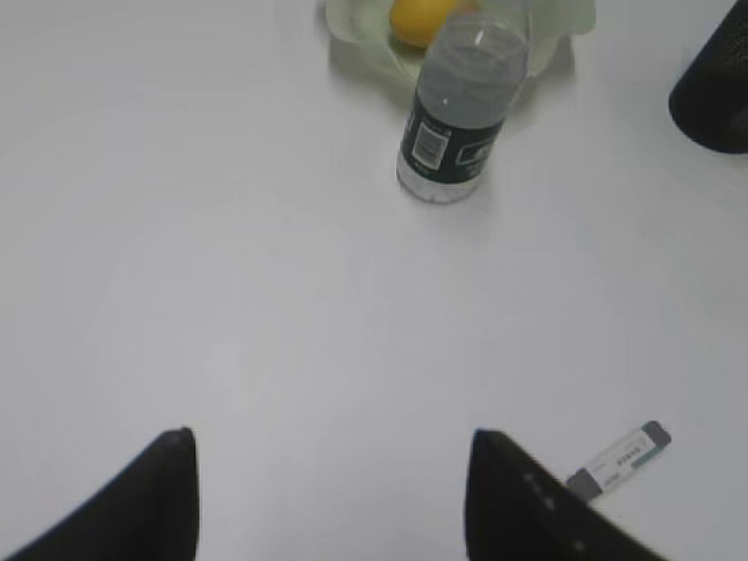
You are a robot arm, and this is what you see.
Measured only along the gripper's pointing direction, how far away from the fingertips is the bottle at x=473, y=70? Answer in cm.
28.4 centimeters forward.

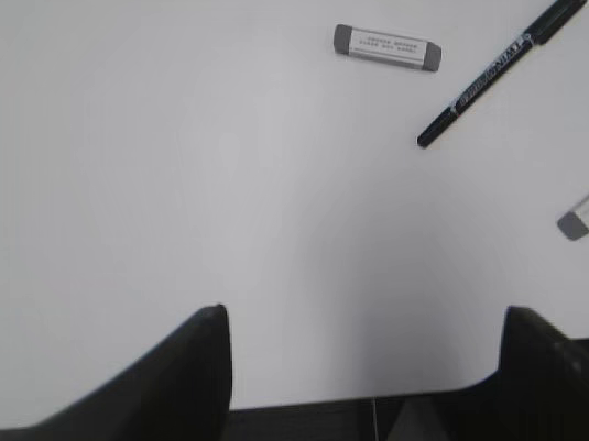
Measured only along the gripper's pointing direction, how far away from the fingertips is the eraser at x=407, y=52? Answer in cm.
23.4 centimeters forward.

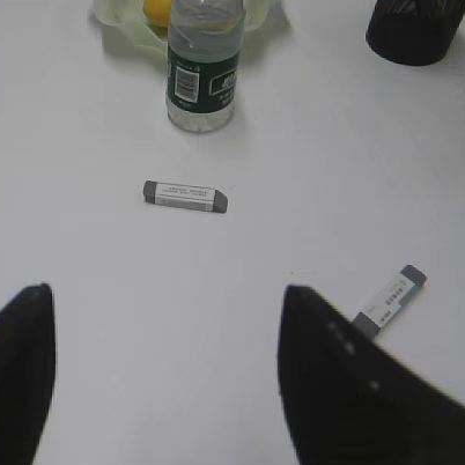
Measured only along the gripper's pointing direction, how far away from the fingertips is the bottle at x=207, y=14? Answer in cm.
32.6 centimeters forward.

